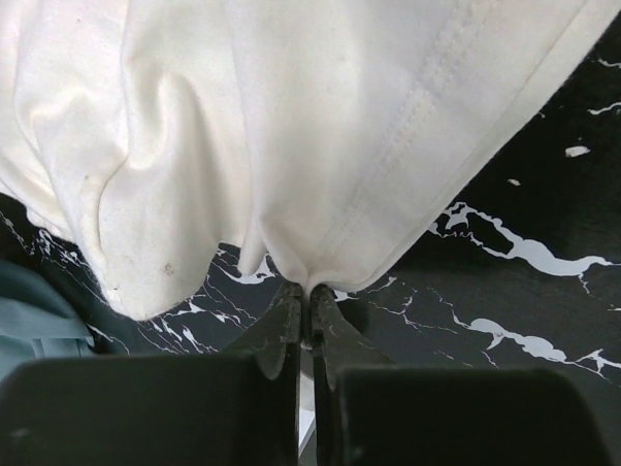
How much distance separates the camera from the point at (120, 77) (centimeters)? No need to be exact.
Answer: 14
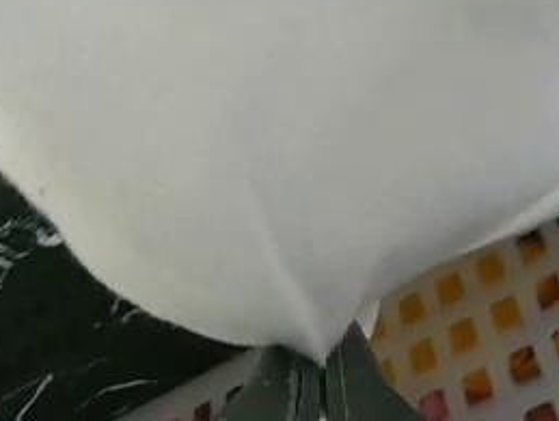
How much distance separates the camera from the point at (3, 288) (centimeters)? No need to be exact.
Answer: 20
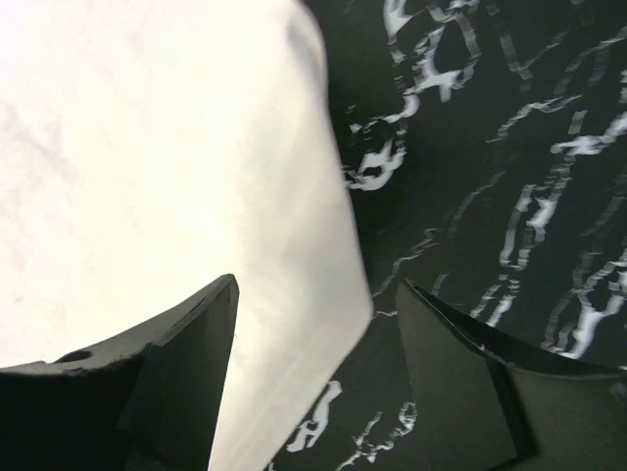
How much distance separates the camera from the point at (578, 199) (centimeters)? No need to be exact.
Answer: 20
